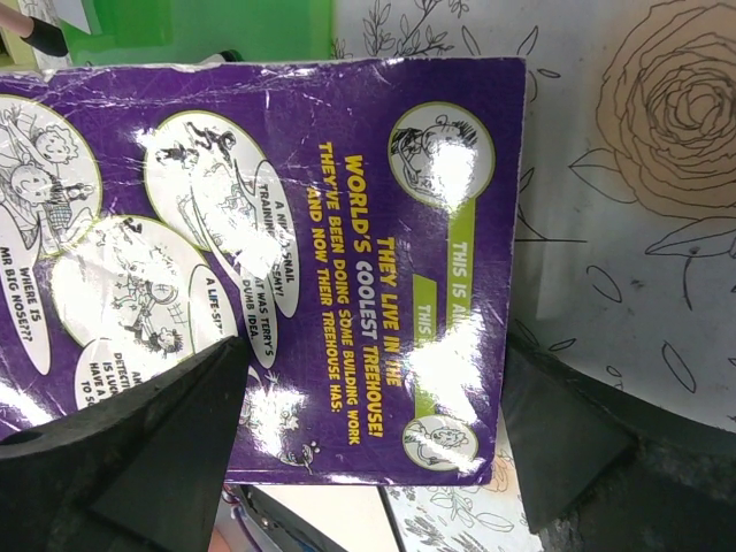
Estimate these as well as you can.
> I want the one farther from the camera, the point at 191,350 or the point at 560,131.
point at 191,350
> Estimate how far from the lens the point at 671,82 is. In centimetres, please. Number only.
9.0
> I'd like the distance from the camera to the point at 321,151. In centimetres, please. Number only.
11.8
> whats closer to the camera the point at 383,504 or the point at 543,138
point at 543,138
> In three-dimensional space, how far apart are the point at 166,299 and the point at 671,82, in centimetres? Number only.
13.1
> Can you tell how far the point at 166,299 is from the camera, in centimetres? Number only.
14.1
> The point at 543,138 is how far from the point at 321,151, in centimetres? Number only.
5.2
